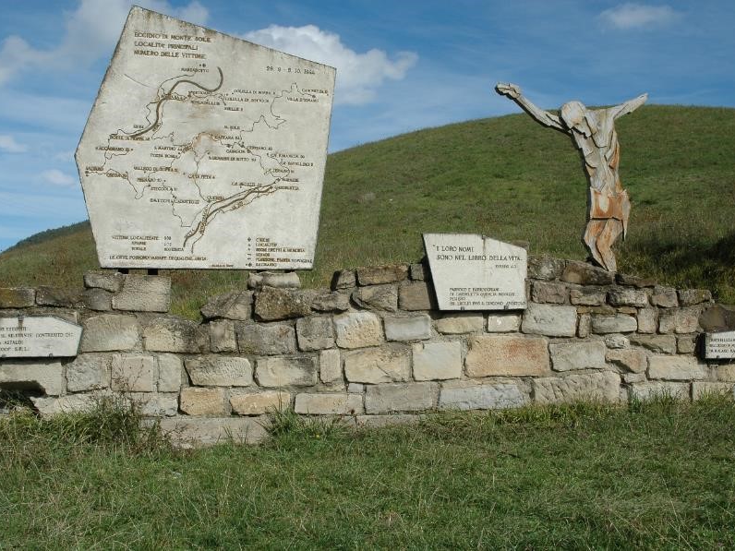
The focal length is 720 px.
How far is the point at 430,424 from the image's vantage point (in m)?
6.13

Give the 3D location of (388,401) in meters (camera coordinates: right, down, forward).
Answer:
(0.18, 1.10, 6.29)

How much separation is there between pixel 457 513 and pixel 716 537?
1.40 metres

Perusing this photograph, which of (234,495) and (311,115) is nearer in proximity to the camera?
(234,495)

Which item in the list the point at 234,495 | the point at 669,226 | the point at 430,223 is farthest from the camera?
the point at 430,223

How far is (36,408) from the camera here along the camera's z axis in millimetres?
5784

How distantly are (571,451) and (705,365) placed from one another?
7.73 feet

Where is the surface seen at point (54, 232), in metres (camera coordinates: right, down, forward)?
(-16.08, -2.23, 36.76)

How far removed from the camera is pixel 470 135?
3333cm

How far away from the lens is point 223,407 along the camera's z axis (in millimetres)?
6086

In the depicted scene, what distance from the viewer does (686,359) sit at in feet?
22.9

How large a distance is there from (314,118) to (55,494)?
371 centimetres

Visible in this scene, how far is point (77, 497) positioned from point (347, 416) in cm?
240

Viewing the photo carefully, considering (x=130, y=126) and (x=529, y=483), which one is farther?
(x=130, y=126)

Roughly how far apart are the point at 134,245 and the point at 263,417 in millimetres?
1838

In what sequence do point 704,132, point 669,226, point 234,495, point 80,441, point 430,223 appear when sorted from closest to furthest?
point 234,495 < point 80,441 < point 669,226 < point 430,223 < point 704,132

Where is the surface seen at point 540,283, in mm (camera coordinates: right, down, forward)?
(1598, 77, 6630)

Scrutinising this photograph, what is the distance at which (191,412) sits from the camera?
6.05 metres

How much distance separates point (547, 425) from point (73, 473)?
376cm

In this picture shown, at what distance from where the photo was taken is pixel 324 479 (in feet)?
16.1

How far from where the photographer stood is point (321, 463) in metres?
5.25

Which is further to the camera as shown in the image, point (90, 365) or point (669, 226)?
point (669, 226)

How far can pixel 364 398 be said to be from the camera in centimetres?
627
